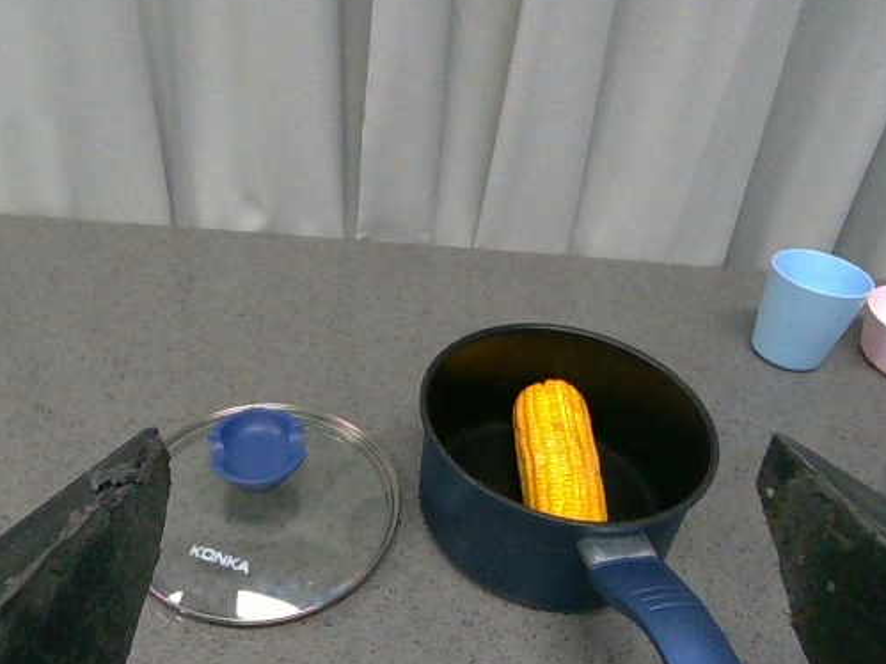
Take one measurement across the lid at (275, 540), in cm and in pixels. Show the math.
True span ≈ 12.2 cm
Endpoints: (266, 623), (290, 408)
Apparent span = sqrt((290 - 266)^2 + (623 - 408)^2) = 216 px
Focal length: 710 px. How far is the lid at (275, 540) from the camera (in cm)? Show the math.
Depth = focal length * true span / apparent span = 710 * 12.2 / 216 = 40.1 cm
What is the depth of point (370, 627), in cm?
37.5
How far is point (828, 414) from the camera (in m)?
0.553
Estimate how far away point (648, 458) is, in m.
0.457
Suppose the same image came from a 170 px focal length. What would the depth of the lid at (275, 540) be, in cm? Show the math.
Depth = focal length * true span / apparent span = 170 * 12.2 / 216 = 9.6 cm
